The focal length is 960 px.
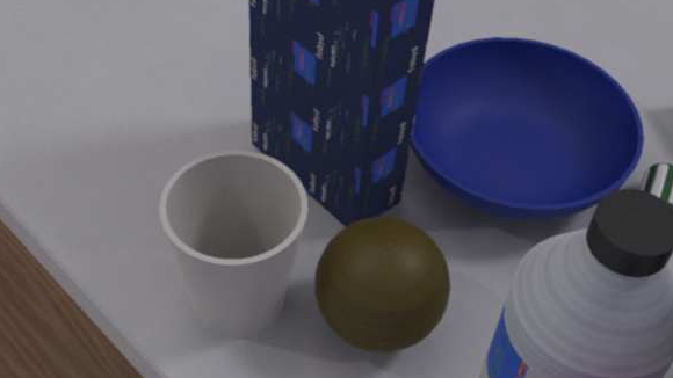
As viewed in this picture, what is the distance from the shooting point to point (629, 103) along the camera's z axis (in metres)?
0.566

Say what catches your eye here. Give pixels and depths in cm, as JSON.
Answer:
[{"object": "cup", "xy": [234, 226], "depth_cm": 50.3}, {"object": "bottle", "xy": [578, 337], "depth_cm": 35.7}, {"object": "box", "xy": [339, 50], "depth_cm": 45.7}, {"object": "ball", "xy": [382, 284], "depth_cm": 44.6}]

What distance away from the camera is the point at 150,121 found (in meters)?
0.589

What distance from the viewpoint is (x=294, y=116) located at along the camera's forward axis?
52.3cm

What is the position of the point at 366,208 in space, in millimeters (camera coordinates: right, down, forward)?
(16, 11, 530)

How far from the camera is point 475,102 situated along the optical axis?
1.978ft

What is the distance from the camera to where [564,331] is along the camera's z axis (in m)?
0.359

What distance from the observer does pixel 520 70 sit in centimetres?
60.5

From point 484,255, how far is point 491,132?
92 mm

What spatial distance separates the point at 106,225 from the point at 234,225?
0.083m

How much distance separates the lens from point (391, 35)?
1.438 feet

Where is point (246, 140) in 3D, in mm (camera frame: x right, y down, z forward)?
(-55, -29, 583)

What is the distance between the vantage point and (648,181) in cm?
55.6
